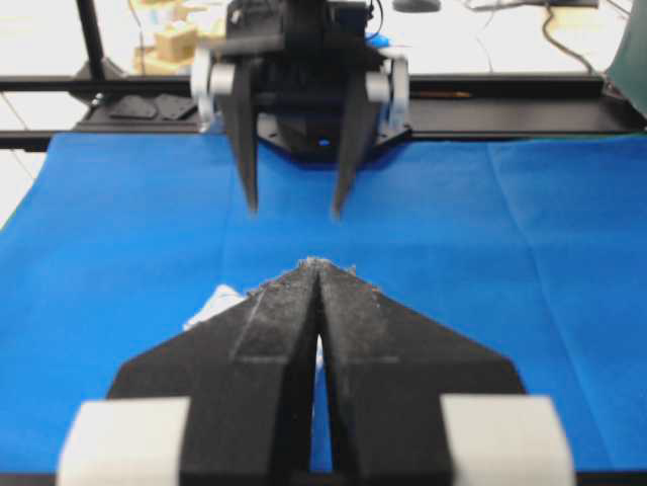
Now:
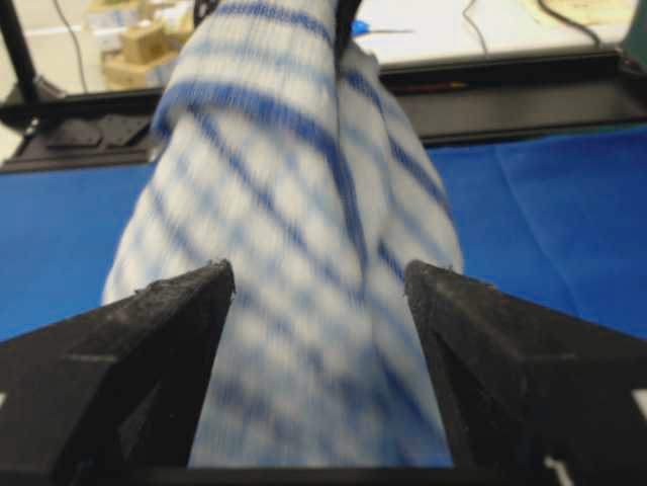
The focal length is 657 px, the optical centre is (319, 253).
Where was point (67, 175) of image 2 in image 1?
[129, 138]
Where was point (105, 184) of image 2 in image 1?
[162, 148]
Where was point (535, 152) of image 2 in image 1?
[521, 150]
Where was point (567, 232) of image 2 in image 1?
[539, 211]
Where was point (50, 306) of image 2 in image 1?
[118, 233]
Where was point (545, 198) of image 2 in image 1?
[525, 186]
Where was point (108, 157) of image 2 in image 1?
[164, 126]
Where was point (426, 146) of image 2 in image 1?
[429, 139]
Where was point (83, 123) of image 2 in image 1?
[141, 99]
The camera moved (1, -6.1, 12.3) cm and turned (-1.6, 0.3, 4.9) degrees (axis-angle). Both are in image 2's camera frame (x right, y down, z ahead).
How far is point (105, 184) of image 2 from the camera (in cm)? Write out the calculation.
Same point in image 1: (162, 148)
Lens distortion: small
Without the rotation = (162, 148) rotated by (1.6, -0.3, -4.9) degrees = (148, 143)
Shift in x = 148 − 105 = 43 px
Pixels from centre = 148 − 319 = -171 px
Depth = (focal length × move right − pixels from centre × move ahead) / shift = (657 × 1 − (-171) × 12.3) / 43 = (657 − (-2103.3)) / 43 = 2760.3 / 43 = 64.2 cm
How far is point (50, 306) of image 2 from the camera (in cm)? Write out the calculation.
Same point in image 1: (118, 233)
Lens distortion: small
Without the rotation = (118, 233) rotated by (1.6, -0.3, -4.9) degrees = (112, 232)
Shift in y = 232 − 306 = -74 px
Pixels from centre = 232 − 253 = -21 px
Depth = (focal length × move down − pixels from centre × move ahead) / shift = (657 × (-6.1) − (-21) × 12.3) / (-74) = (-4007.7 − (-258.3)) / (-74) = -3749.4 / (-74) = 50.7 cm
